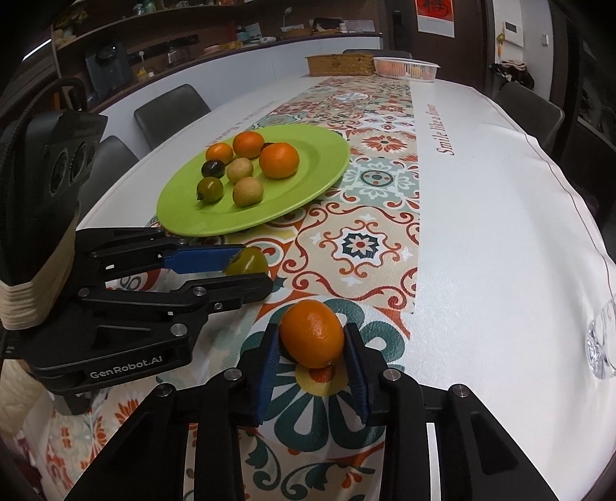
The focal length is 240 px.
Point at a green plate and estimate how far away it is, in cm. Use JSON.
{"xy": [322, 148], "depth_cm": 23.8}
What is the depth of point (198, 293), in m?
0.103
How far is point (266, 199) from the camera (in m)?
0.207
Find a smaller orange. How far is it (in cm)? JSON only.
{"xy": [221, 152], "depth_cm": 24.9}
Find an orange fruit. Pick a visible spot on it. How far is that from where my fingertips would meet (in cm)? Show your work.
Where the fingertips would meet: at (313, 331), depth ~ 12.9 cm
Orange fruit: at (311, 333), depth ~ 10.2 cm
Forward = object depth - fingertip depth = 10.2 - 12.9 = -2.7 cm
Right of the fingertips ~ -0.1 cm
Down from the fingertips ~ -0.7 cm
Total distance = sqrt(forward**2 + right**2 + down**2) = sqrt((-2.7)**2 + (-0.1)**2 + (-0.7)**2) = 2.8 cm
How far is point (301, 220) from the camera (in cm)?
19.2
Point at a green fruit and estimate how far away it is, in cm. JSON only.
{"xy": [210, 190], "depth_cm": 20.6}
